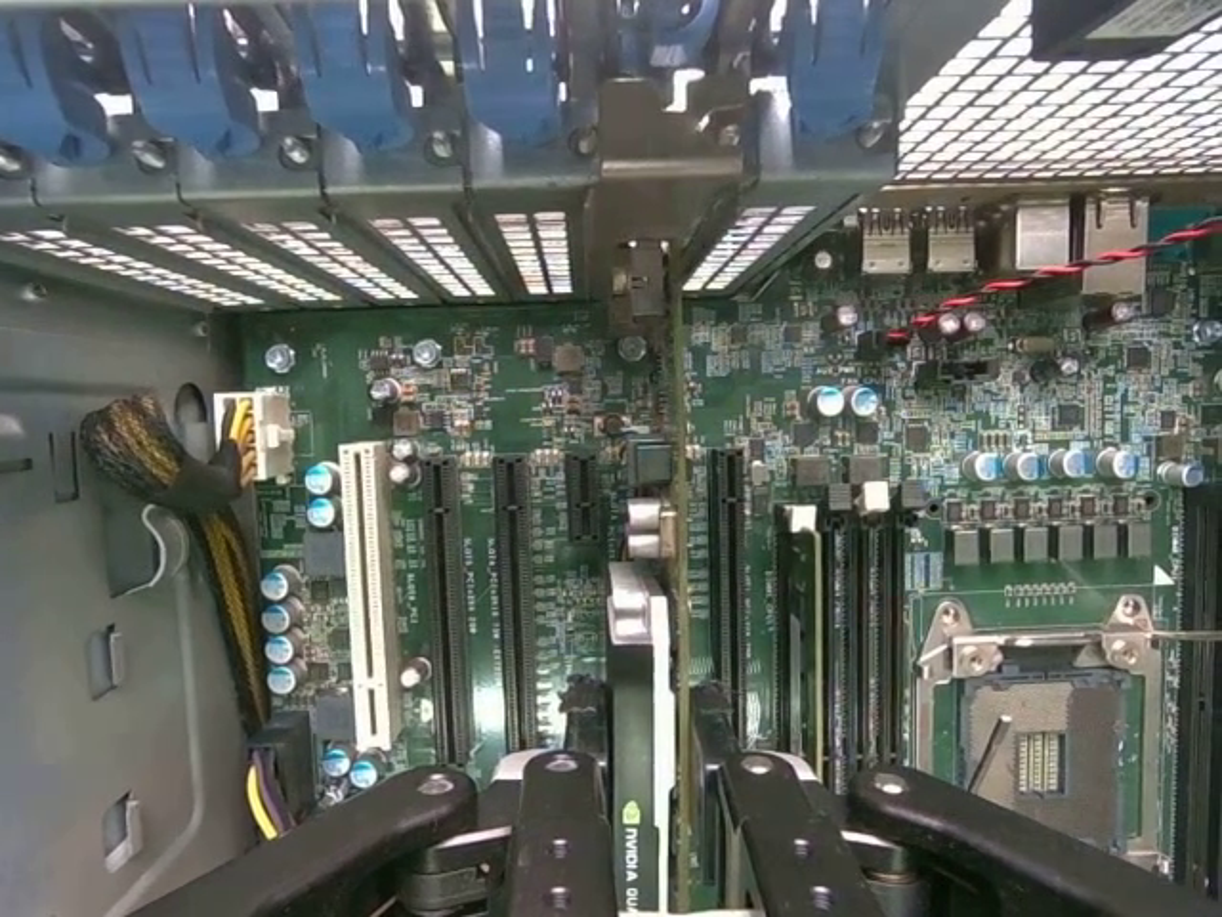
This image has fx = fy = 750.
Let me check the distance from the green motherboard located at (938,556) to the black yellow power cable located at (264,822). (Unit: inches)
about 7.8 inches

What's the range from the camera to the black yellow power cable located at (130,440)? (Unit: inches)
about 5.8 inches

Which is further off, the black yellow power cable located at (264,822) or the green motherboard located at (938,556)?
the green motherboard

